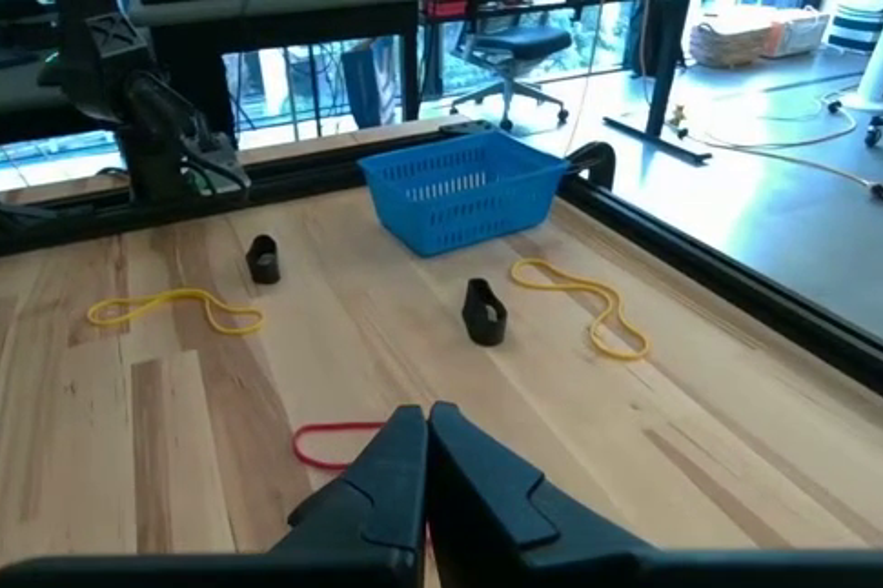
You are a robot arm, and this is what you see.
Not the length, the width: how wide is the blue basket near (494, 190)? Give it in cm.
About 16.4 centimeters, judging by the image.
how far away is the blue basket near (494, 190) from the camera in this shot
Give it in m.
Looks like 0.476 meters.
